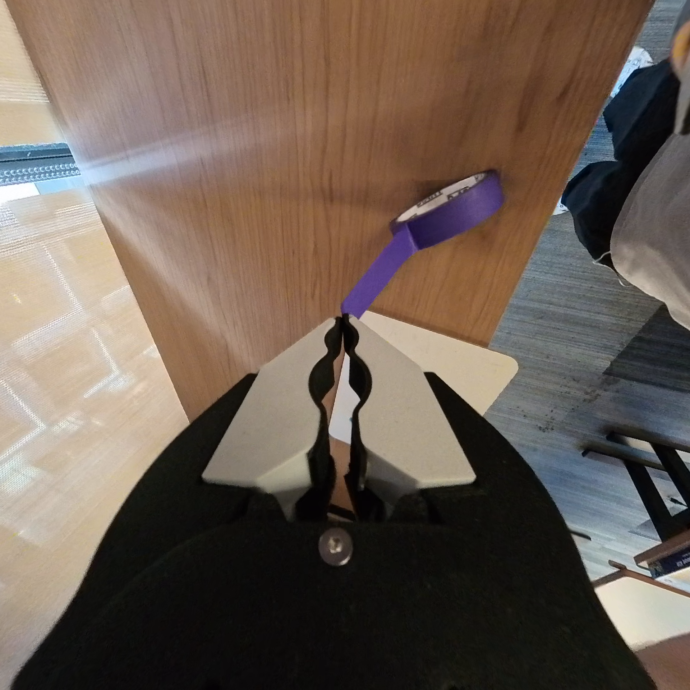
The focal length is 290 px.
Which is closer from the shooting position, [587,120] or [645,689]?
[645,689]

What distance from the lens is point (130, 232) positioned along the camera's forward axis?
17.83 inches

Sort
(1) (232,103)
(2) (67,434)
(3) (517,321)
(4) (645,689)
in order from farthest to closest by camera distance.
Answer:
(3) (517,321) > (2) (67,434) > (1) (232,103) > (4) (645,689)

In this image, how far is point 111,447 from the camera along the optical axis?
572 millimetres

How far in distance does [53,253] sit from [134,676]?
0.565m

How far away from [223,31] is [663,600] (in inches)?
94.40

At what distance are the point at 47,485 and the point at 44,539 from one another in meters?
0.103

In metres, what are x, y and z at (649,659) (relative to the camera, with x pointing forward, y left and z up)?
(0.224, -0.235, -0.243)

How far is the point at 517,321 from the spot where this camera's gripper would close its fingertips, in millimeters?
1678

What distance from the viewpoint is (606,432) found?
1.788m

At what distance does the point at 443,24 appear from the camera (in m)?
0.227

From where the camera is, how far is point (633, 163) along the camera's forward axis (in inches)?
22.98

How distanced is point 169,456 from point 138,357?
632mm

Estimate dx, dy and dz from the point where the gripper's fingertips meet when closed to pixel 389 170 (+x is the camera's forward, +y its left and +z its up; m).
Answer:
(0.145, -0.046, 0.165)

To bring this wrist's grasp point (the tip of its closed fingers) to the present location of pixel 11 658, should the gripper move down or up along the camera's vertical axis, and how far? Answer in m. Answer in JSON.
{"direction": "down", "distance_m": 0.536}

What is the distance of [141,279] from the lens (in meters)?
0.508

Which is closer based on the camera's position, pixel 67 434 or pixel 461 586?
pixel 461 586

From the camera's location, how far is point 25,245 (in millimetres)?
381

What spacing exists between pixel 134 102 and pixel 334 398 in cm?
48.4

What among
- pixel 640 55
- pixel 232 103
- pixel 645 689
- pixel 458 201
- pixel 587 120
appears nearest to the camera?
pixel 645 689

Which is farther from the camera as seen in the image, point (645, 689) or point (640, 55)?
point (640, 55)

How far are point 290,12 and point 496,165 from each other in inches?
8.84

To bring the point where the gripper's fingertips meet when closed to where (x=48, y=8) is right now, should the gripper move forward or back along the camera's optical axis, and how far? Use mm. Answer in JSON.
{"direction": "forward", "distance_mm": 153}

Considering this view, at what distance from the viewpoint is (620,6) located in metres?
0.198

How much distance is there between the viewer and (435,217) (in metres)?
0.224

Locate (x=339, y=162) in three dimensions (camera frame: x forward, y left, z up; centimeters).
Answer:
(30.8, 0.6, 19.4)

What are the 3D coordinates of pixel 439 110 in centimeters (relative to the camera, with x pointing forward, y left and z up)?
(25.8, -8.4, 20.9)
